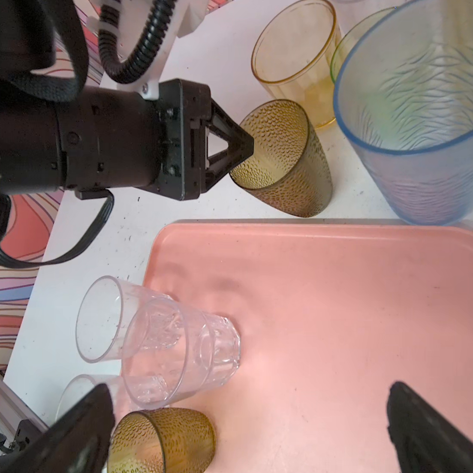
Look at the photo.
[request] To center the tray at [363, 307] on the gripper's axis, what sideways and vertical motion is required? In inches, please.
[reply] right: 3.9 inches, then down: 3.1 inches
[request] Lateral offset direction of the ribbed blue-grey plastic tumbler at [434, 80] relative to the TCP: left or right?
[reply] right
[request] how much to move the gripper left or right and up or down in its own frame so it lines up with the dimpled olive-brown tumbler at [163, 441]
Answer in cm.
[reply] left: 7.0 centimeters, then down: 15.8 centimeters
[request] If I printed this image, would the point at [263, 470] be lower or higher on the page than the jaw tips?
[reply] lower
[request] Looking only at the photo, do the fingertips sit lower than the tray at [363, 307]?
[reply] yes
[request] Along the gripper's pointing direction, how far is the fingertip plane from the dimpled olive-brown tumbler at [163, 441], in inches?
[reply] roughly 3.0 inches
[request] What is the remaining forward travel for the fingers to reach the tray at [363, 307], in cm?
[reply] roughly 13.7 centimeters
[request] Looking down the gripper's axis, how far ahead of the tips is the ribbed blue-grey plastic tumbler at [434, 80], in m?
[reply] roughly 0.141 meters
